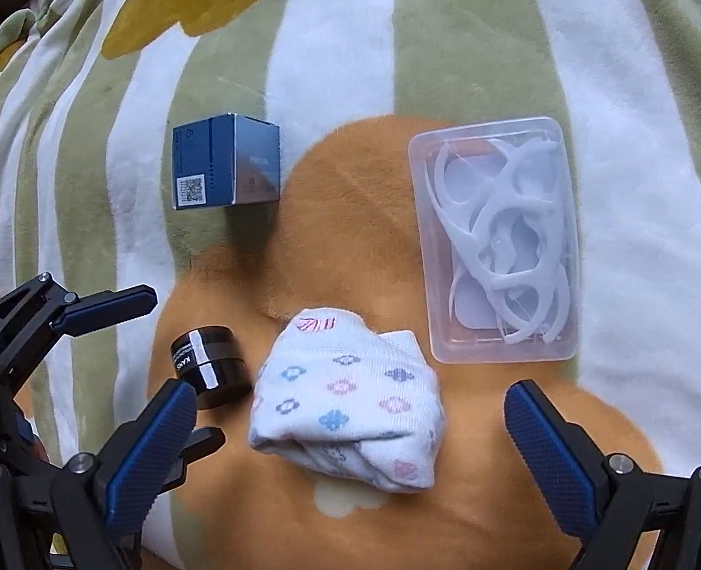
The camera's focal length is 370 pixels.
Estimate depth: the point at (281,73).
about 16 cm
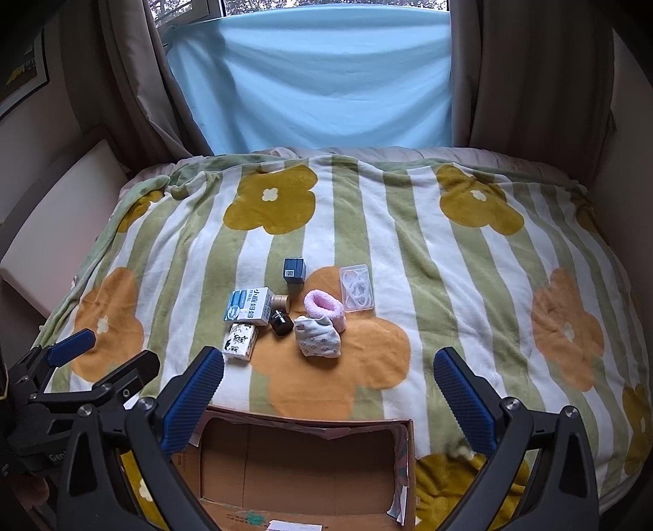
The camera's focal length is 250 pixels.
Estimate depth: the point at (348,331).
about 41 cm
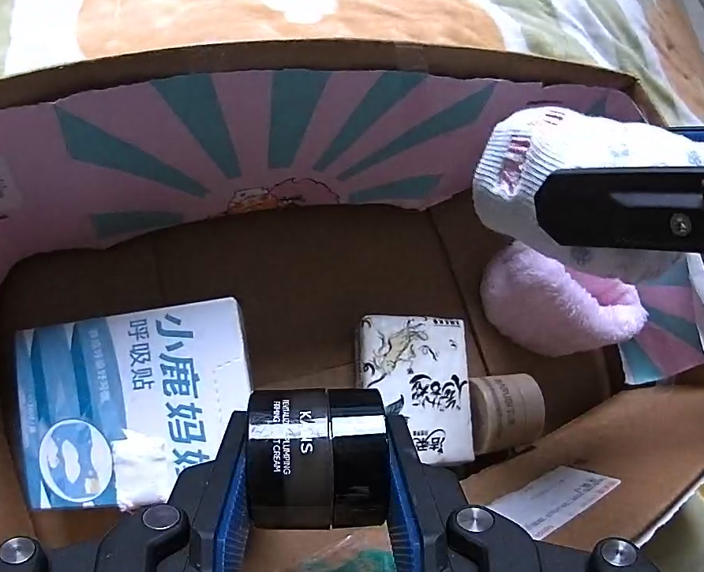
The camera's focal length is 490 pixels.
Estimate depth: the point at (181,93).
about 13 cm
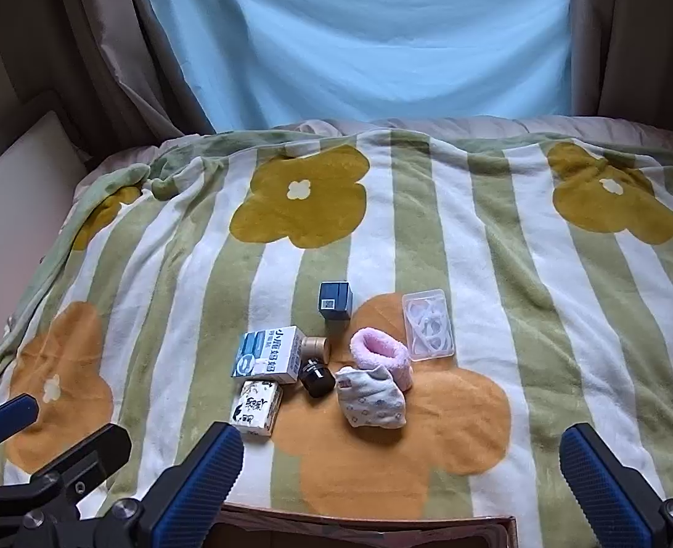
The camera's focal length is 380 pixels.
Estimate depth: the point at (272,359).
about 44 cm
